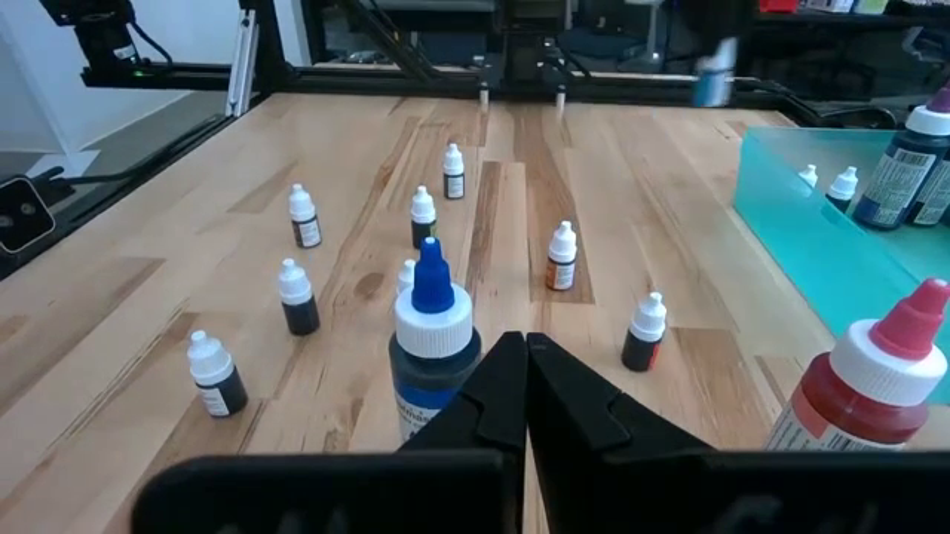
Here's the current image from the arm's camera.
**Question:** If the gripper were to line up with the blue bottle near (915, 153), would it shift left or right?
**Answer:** right

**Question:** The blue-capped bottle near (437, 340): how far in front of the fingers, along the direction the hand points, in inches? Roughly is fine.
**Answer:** 2 inches

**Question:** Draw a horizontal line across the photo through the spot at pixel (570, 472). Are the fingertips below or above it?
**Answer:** above

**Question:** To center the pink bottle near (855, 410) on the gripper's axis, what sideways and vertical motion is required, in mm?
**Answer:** right 111 millimetres, down 42 millimetres

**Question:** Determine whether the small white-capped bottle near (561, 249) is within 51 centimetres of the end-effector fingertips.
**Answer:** yes

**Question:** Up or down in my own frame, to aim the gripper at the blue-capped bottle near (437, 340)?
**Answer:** down

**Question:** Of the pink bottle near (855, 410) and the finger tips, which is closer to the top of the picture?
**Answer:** the finger tips

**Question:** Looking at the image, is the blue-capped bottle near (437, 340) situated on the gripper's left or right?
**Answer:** left

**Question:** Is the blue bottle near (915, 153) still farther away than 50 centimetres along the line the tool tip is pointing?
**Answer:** no

